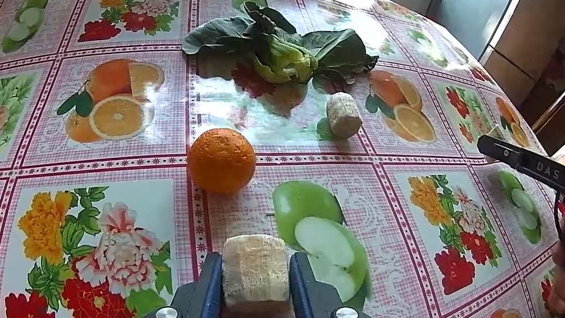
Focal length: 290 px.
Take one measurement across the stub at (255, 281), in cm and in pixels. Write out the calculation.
Physical size ≈ 3.2 cm
Endpoints: (254, 234), (256, 312)
Size in pixels = √((256 − 254)² + (312 − 234)²) = 78 px
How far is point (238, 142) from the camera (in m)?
0.137
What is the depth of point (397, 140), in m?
0.209
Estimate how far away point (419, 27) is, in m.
0.334
